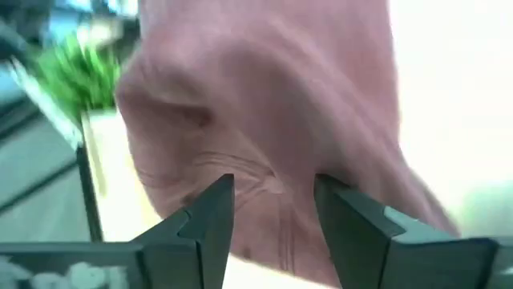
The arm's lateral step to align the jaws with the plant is 23.8 centimetres to the left.
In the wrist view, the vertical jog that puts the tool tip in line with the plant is 2.9 centimetres up.
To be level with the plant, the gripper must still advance 24.4 centimetres.
